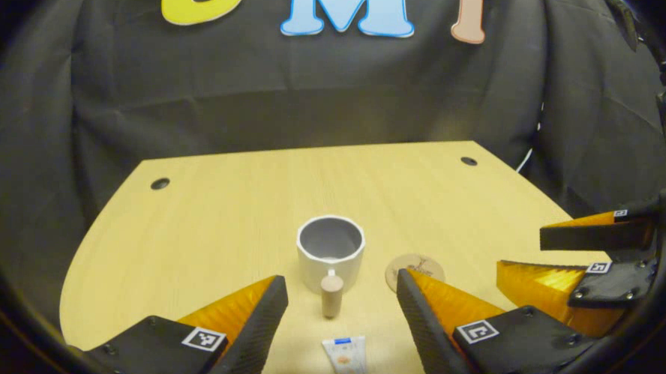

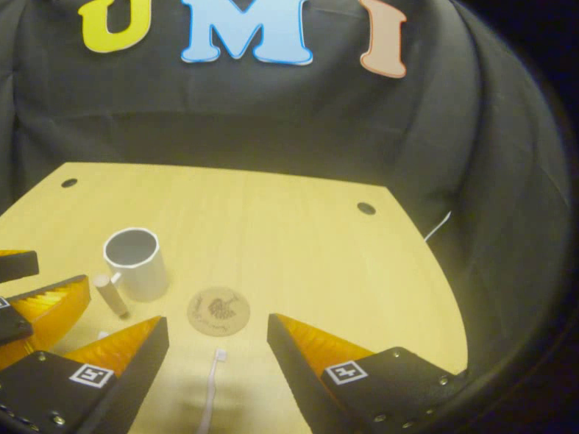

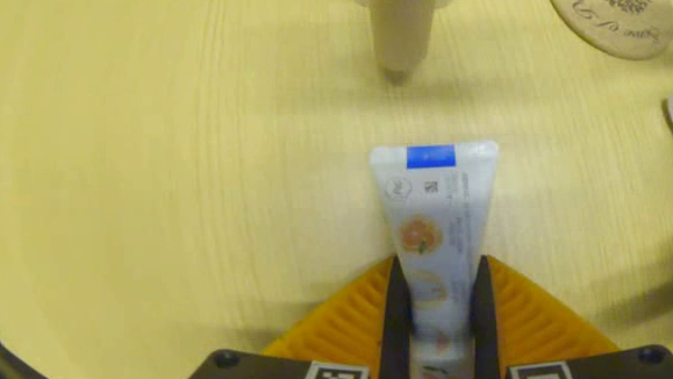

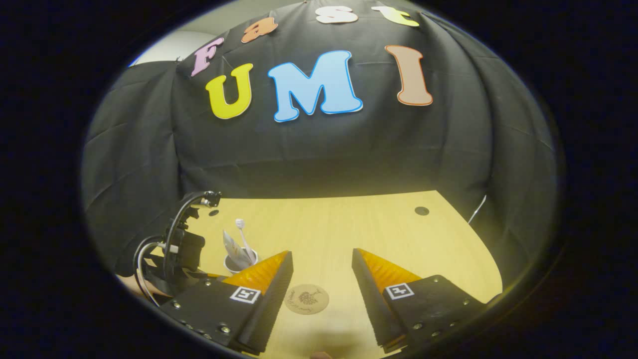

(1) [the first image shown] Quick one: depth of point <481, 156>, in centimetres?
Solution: 73.6
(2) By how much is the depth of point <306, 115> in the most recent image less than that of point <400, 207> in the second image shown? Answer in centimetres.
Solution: 10.7
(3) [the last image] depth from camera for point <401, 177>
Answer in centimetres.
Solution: 58.7
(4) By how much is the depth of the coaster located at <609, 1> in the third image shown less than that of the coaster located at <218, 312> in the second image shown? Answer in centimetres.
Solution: 14.7
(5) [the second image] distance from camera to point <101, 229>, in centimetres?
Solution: 36.1
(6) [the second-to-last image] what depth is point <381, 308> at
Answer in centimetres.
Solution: 12.5
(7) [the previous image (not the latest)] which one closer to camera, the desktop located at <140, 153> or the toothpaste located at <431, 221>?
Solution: toothpaste
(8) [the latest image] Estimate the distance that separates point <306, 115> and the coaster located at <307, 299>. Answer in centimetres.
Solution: 66.4
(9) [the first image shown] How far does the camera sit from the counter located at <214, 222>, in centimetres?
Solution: 43.6
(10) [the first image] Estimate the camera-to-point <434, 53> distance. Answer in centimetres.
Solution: 56.7
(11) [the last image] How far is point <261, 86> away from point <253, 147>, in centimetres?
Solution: 34.0
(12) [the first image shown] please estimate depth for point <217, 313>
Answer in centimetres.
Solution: 9.0
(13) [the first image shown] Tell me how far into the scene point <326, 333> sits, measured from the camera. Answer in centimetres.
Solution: 26.6
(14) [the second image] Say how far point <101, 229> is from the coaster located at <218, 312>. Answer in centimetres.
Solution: 30.8
